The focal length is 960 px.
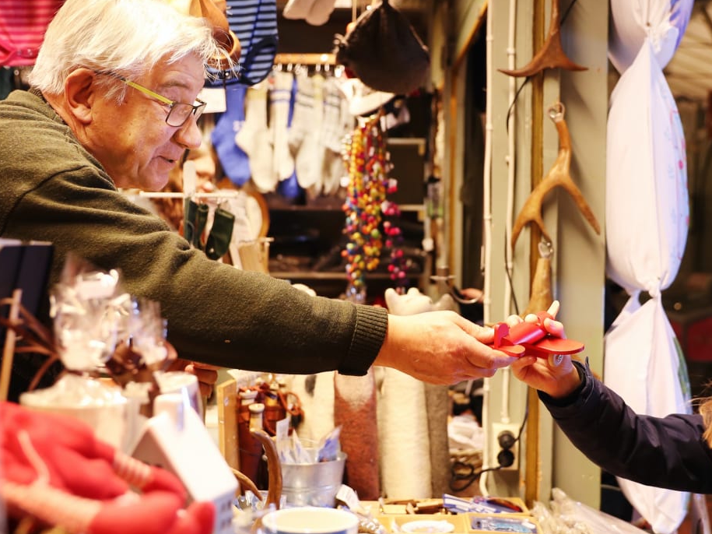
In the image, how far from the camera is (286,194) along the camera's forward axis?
577 centimetres

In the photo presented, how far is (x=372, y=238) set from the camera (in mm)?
5097

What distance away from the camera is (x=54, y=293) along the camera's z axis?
1.01 m

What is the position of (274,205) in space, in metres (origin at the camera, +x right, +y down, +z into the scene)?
(-0.50, -0.37, 5.98)

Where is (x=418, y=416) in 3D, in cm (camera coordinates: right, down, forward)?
(19, 45, 282)

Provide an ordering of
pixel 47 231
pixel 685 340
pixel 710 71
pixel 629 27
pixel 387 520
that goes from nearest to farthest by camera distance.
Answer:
pixel 47 231
pixel 387 520
pixel 629 27
pixel 685 340
pixel 710 71

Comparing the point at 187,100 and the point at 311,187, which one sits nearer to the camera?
the point at 187,100

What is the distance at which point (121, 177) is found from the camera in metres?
1.86

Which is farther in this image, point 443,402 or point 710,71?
point 710,71

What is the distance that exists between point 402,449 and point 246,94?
10.3ft

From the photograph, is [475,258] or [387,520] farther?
[475,258]

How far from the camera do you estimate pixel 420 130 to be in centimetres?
679

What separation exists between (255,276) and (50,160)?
0.37 meters

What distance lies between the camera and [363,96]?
197 inches

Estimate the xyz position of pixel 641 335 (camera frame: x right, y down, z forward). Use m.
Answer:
(0.86, 0.21, 2.81)

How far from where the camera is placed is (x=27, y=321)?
3.09 feet

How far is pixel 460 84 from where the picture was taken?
231 inches

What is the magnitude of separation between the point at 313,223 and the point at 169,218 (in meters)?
2.76

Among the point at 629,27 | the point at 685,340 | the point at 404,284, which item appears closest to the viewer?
the point at 629,27

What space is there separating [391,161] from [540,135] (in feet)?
10.2

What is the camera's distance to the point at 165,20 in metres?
1.74

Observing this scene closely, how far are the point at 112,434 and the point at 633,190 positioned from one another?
7.20 feet

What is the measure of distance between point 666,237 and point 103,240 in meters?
1.83
